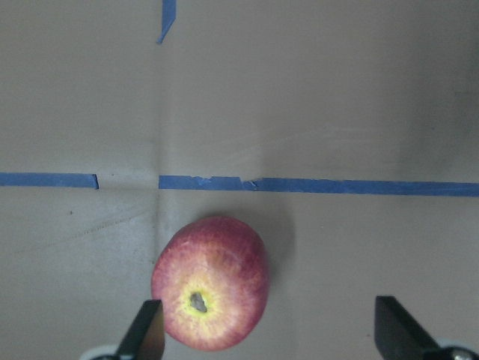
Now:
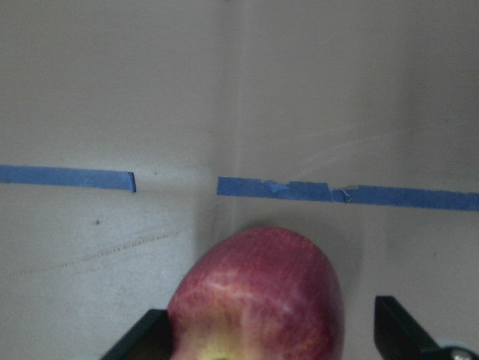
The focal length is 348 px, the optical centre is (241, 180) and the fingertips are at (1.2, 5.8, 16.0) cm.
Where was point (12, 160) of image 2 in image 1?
[5, 169]
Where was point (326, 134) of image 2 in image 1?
[237, 140]
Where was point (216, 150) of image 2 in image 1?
[157, 155]
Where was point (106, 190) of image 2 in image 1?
[76, 188]
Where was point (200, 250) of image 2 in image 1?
[148, 230]
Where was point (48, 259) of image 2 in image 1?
[34, 242]
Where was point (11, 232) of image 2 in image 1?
[7, 222]
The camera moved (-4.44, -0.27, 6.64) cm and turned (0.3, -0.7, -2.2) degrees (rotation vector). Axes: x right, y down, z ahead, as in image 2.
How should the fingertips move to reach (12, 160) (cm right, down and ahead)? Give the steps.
Same point in image 1: (5, 169)
Lens distortion: small
Without the rotation = (5, 169) rotated by (-0.3, 0.7, 2.2) degrees = (12, 162)
Disparity in y = 162 - 160 = 2 px, too small to triangulate
Depth by eye ≈ 19.4 cm
Right of the camera = (x - centre x) × depth / focal length = (12 - 241) × 19.4 / 348 = -12.8 cm
Down from the camera = (y - centre y) × depth / focal length = (160 - 180) × 19.4 / 348 = -1.1 cm
Offset = (right, down, depth) - fingertips = (-12.8, -1.1, 19.4) - (1.2, 5.8, 16.0) = (-14.0, -6.9, 3.4) cm
Between the fingers? no
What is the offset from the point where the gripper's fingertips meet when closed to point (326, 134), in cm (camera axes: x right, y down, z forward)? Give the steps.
Same point in image 1: (237, 140)
Lens distortion: small
Without the rotation = (237, 140) rotated by (-0.3, 0.7, 2.2) degrees = (243, 142)
Disparity in x = 243 - 326 = -83 px
Pixels from centre = 243 - 241 = 2 px
Depth = (focal length × move right - pixels from centre × move ahead) / disparity = (348 × (-4.44) - 2 × 6.64) / (-83) = (-1545.12 - 13.28) / (-83) = -1558.4 / (-83) = 18.8 cm
Right of the camera = (x - centre x) × depth / focal length = (326 - 241) × 18.8 / 348 = 4.6 cm
Down from the camera = (y - centre y) × depth / focal length = (134 - 180) × 18.8 / 348 = -2.5 cm
Offset = (right, down, depth) - fingertips = (4.6, -2.5, 18.8) - (1.2, 5.8, 16.0) = (3.4, -8.3, 2.8) cm
Between the fingers? no
